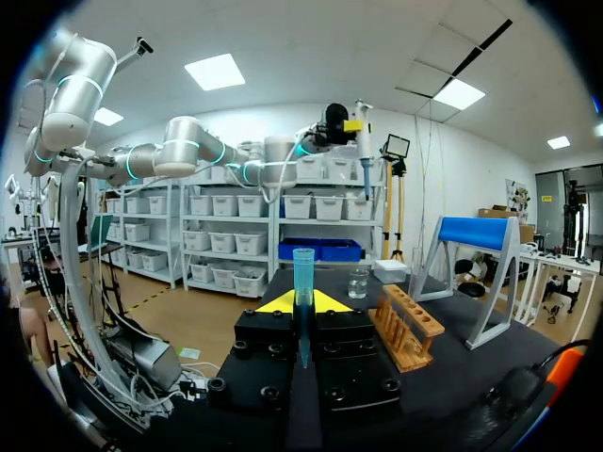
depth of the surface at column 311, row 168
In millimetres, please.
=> Estimated at 2024 mm.
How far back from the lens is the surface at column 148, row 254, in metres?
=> Close to 2.251 m.
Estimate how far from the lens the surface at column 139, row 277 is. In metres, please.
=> The camera is 2.151 m from the surface at column 139, row 277.
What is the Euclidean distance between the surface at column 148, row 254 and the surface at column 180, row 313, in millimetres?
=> That's roughly 1362 mm.
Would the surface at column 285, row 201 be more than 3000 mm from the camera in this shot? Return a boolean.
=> False
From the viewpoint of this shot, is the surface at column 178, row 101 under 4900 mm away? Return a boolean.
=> True
